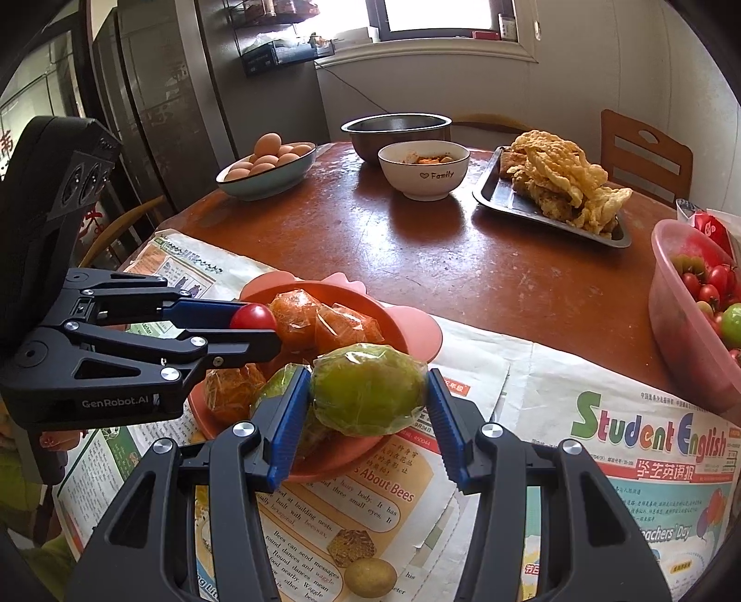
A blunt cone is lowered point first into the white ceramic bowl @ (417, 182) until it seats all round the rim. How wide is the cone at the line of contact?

11 cm.

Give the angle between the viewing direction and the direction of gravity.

44°.

